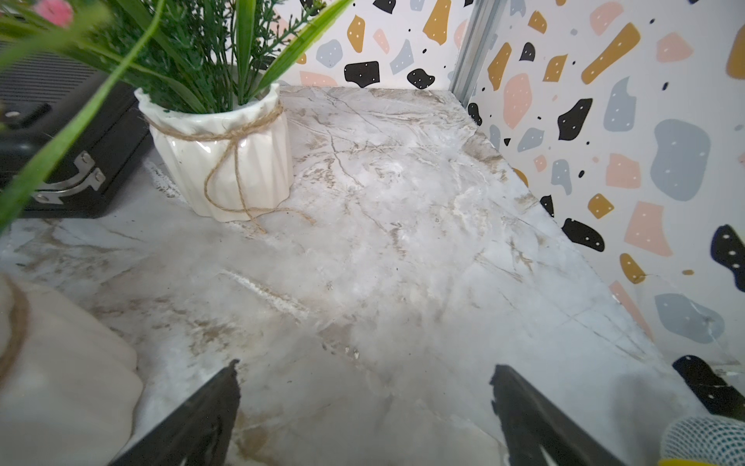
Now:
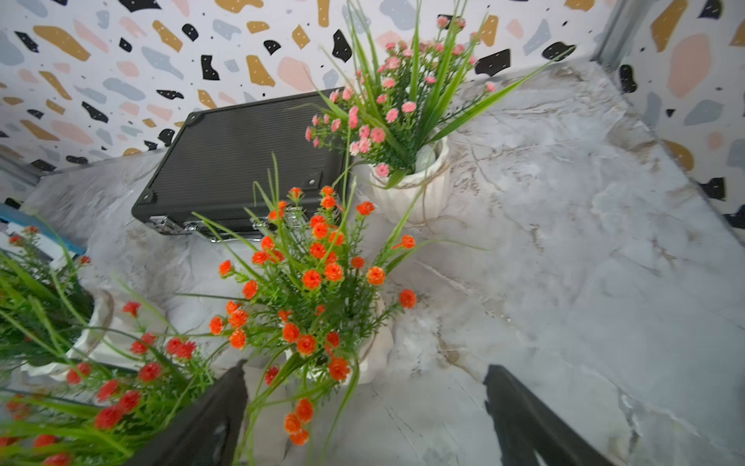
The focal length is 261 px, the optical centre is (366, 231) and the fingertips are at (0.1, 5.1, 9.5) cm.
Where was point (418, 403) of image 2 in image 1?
out of view
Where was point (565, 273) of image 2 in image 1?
[430, 282]
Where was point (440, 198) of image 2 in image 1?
[270, 175]
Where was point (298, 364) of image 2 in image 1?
out of view
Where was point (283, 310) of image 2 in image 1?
out of view
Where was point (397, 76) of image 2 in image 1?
out of view
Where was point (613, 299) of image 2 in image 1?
[482, 312]
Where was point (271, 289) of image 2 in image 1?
out of view
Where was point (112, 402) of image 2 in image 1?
out of view
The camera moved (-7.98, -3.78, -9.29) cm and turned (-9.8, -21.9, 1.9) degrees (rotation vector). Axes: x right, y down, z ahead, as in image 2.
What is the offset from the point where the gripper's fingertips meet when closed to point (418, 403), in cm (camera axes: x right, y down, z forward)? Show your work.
Match in image 1: out of view, so can't triangulate
Depth ≈ 23.5 cm
Right of the camera ≈ 4.7 cm
Down from the camera ≈ 14.5 cm
Offset = (right, down, depth) - fingertips = (4.7, 14.5, 23.5) - (0.1, 5.1, 9.5) = (4.6, 9.4, 14.0) cm
Is that point where the fingertips would close? no
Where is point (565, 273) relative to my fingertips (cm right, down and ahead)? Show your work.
Match in image 1: (430, 282)
Lens distortion: small
Without the rotation = (430, 282) rotated by (9.8, 21.9, -1.9) degrees = (552, 237)
Shift in y = 237 - 273 = -36 px
Pixels from centre = 237 - 231 = 6 px
Depth = (focal length × move down - pixels from centre × move ahead) / shift = (261 × (-3.78) - 6 × (-9.29)) / (-36) = (-986.58 - (-55.74)) / (-36) = -930.84 / (-36) = 25.9 cm
Right of the camera ≈ 19.8 cm
Down from the camera ≈ 3.9 cm
Offset = (right, down, depth) - fingertips = (19.8, 3.9, 25.9) - (0.1, 5.1, 9.5) = (19.7, -1.2, 16.4) cm
Is that point where the fingertips would close? no
